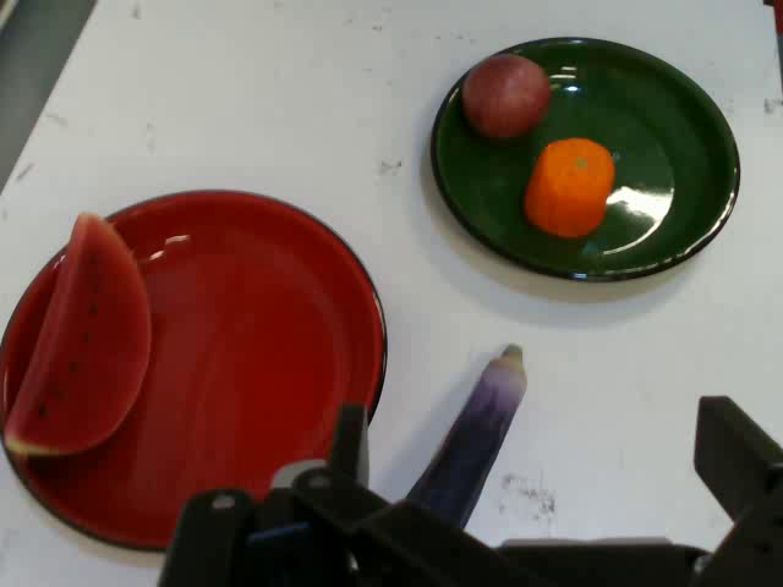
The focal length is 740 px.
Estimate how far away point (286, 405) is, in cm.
48.6
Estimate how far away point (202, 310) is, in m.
0.52
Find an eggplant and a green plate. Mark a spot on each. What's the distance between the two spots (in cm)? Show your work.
Eggplant: pixel (471, 442), depth ≈ 43.9 cm
Green plate: pixel (661, 136), depth ≈ 59.2 cm
Gap across the image ≈ 27.0 cm
Depth gap = 59.2 - 43.9 = 15.3 cm
Distance = √(gap across the image² + depth gap²) = √(27.0² + 15.3²) = 31.0 cm
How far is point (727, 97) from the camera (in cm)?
61.6
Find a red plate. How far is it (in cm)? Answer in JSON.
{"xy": [258, 368], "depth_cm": 49.8}
